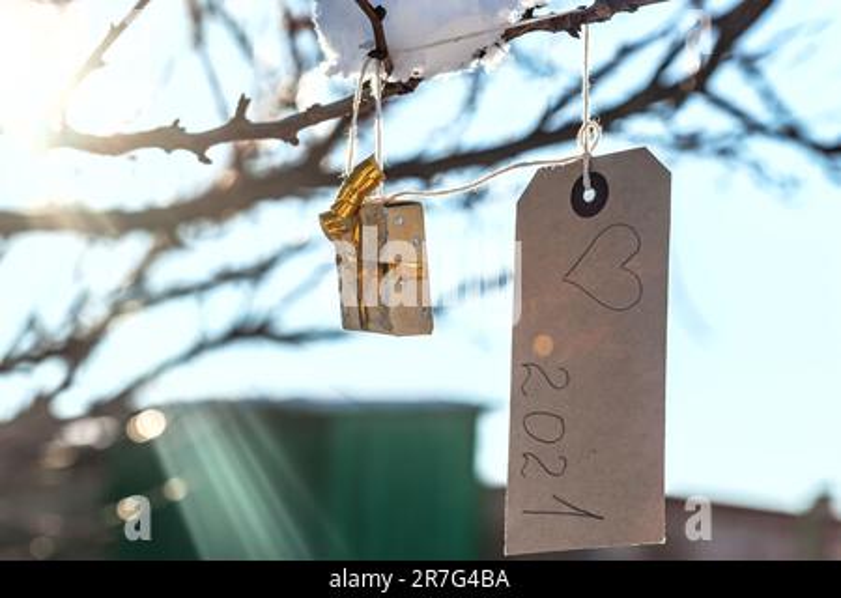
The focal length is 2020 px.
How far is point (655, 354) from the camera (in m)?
0.514
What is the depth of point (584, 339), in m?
0.523
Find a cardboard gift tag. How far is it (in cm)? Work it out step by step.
Location: (591, 359)
Edge pixels: (576, 546), (602, 157)
Size in the image = √((602 − 576)² + (546 − 157)²) = 390 px
Actual size ≈ 10.1 cm
Distance from the camera = focal length × actual size ÷ size in the image = 2020 × 10.1 ÷ 390 = 52.3 cm
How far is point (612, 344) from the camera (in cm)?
51.9
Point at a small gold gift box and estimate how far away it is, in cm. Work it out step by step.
Location: (380, 258)
Edge pixels: (357, 167), (399, 335)
Size in the image = √((399 − 357)² + (335 − 167)²) = 173 px
Actual size ≈ 4.6 cm
Distance from the camera = focal length × actual size ÷ size in the image = 2020 × 4.6 ÷ 173 = 53.7 cm
